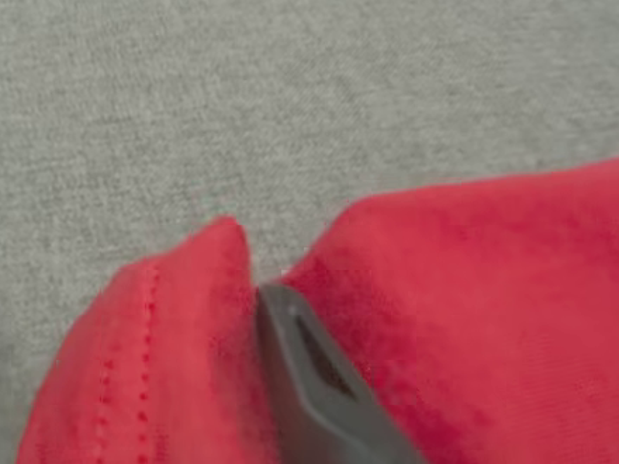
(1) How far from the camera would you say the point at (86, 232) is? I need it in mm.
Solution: 112 mm
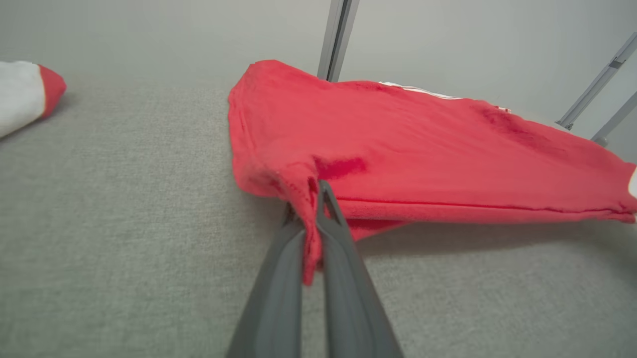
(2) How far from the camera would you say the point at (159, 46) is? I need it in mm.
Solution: 526 mm
